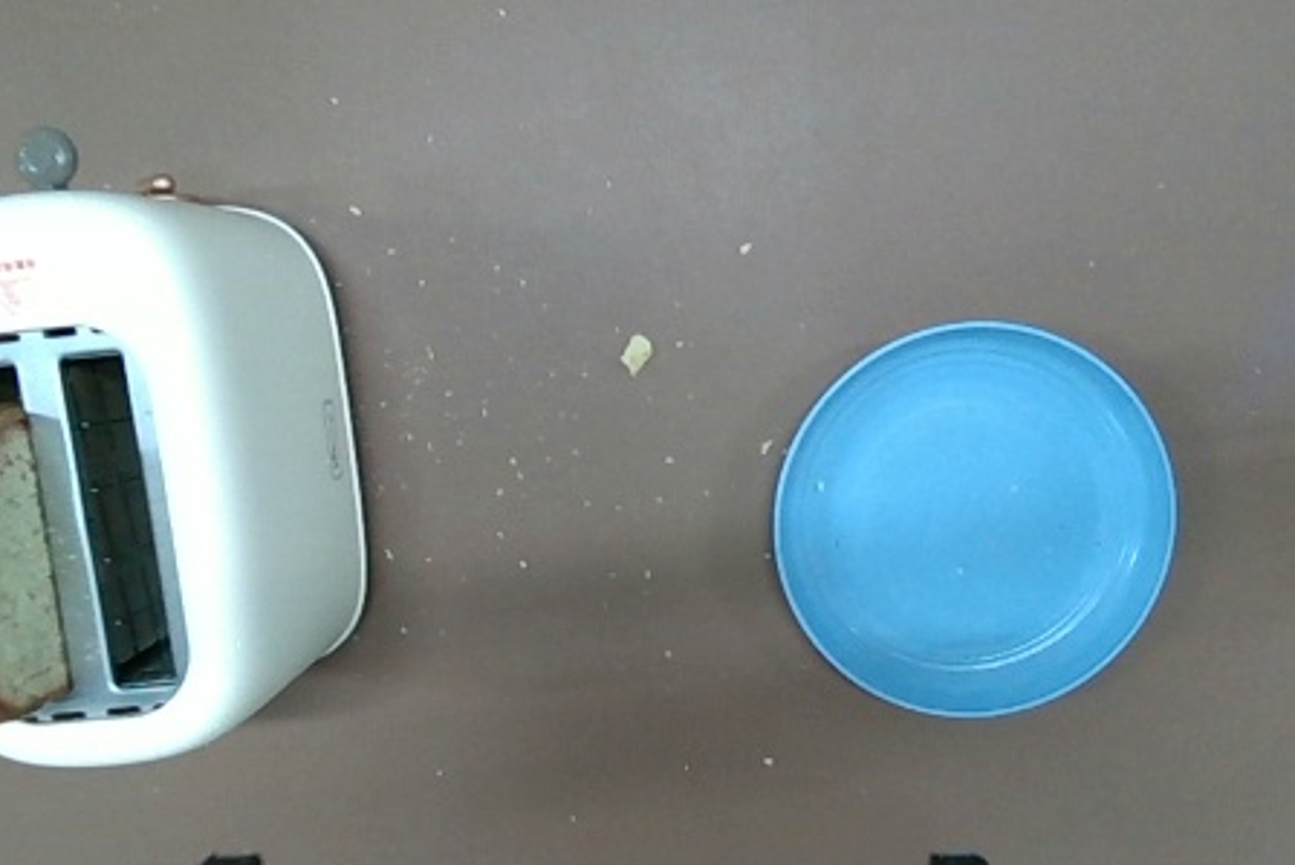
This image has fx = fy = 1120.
If you stood in front of the camera facing into its lens, which hand would be on the side of the toaster at (157, 325): right or left?
A. right B. left
A.
In a left-right mirrored copy of this photo, which side shows the toaster at (157, 325), left or right?
A. left B. right
B.
